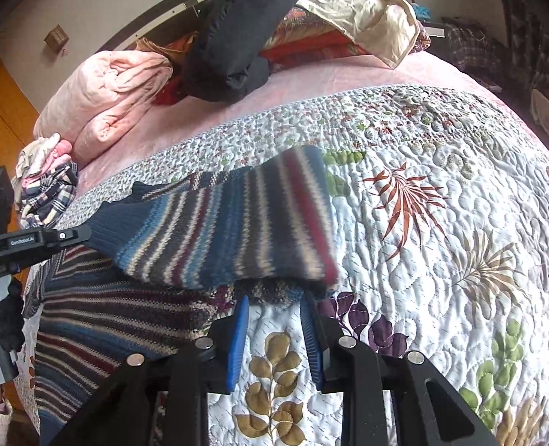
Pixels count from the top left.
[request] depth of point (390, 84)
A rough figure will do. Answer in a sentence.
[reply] The camera is separated from point (390, 84) by 32 centimeters.
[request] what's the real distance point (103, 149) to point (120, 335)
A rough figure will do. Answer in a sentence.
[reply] Measured in 3D, the distance from point (103, 149) to point (120, 335) is 77 centimeters.
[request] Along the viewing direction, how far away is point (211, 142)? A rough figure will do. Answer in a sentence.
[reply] The camera is separated from point (211, 142) by 38 centimeters.
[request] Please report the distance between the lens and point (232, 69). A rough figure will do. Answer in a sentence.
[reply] The camera sees point (232, 69) at a depth of 34 centimeters.
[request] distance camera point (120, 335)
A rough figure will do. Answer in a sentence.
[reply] The z-distance from the camera to point (120, 335) is 20 centimeters.
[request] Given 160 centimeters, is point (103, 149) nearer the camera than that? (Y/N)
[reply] Y
